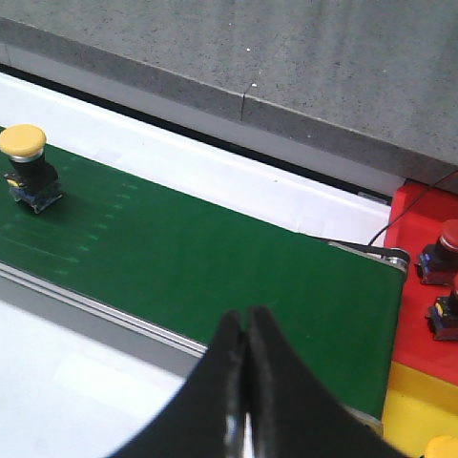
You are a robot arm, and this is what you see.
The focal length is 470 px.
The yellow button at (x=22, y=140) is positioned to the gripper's left.
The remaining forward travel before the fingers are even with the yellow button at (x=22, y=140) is 29 cm.
